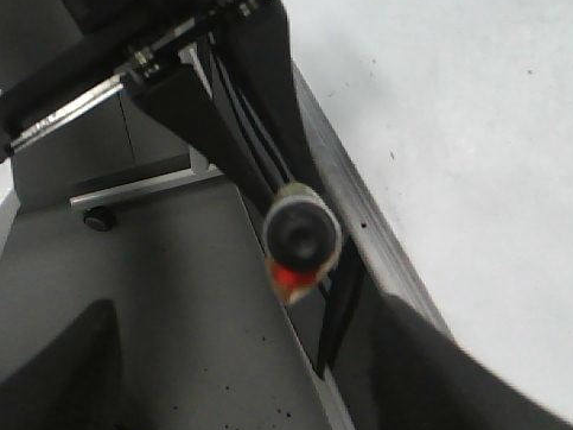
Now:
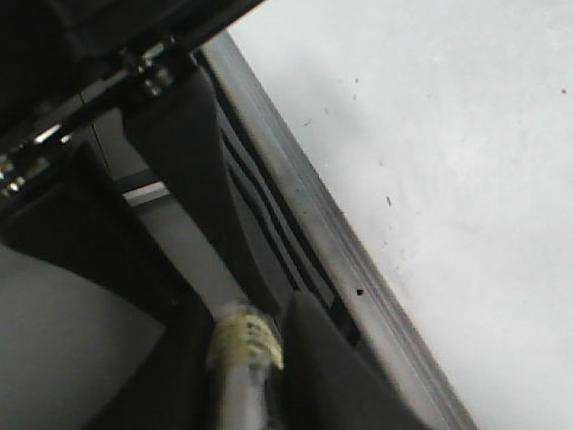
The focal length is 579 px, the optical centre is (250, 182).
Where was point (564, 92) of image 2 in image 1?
[529, 72]
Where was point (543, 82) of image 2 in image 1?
[516, 65]
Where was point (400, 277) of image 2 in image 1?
[396, 213]
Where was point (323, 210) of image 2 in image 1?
[339, 163]
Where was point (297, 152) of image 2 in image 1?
[320, 118]
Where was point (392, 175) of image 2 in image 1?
[396, 135]
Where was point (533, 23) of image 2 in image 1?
[512, 20]
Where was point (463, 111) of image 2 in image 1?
[454, 86]
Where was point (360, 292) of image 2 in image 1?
[363, 226]
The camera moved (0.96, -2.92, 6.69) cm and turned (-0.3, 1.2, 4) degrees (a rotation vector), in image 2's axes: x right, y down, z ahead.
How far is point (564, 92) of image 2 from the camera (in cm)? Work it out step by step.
In image 1: (529, 72)
Lens distortion: small
Corrected for the turn = (529, 72) rotated by (0.3, -1.2, -4) degrees = (506, 51)
Disparity in x = 506 - 564 = -58 px
Pixels from centre = 506 - 250 = 256 px
Depth = (focal length * move right - pixels from centre * move ahead) / disparity = (579 * 0.96 - 256 * 6.69) / (-58) = (555.84 - 1712.64) / (-58) = -1156.8 / (-58) = 19.9 cm
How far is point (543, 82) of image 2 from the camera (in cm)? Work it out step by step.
In image 1: (516, 65)
Lens distortion: small
Corrected for the turn = (516, 65) rotated by (0.3, -1.2, -4) degrees = (493, 45)
Disparity in x = 493 - 543 = -50 px
Pixels from centre = 493 - 250 = 243 px
Depth = (focal length * move right - pixels from centre * move ahead) / disparity = (579 * 0.96 - 243 * 6.69) / (-50) = (555.84 - 1625.67) / (-50) = -1069.83 / (-50) = 21.4 cm
